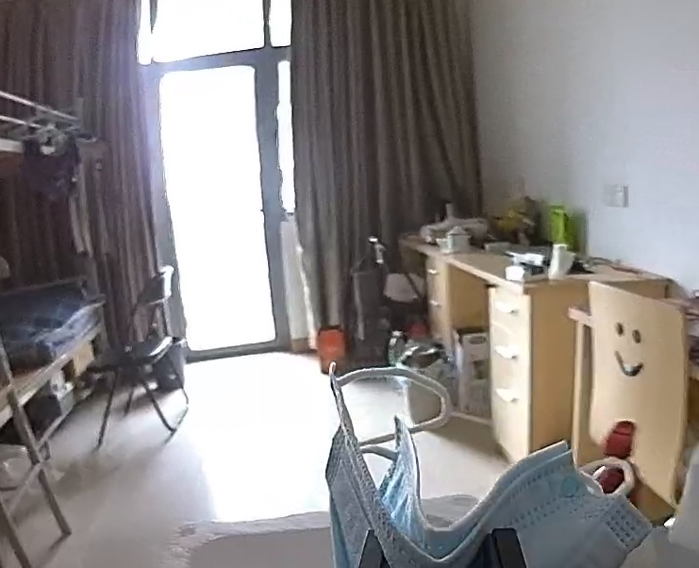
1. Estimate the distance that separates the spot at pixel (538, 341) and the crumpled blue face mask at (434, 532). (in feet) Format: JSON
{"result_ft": 5.8}
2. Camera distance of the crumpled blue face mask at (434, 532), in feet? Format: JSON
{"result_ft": 0.3}
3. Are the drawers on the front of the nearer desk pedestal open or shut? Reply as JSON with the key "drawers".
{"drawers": "shut"}
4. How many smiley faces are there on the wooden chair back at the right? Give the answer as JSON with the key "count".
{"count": 1}
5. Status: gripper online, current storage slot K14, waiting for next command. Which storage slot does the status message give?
The status message gives storage slot K14.
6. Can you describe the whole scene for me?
This is a room with a pale shiny floor, long brown curtains and a bright glass door at the far end. Wooden desks with various items on top stand along the right wall, while a bunk bed with a ladder and a dark folding chair are on the left. A light blue face mask is in the foreground, close to the camera.
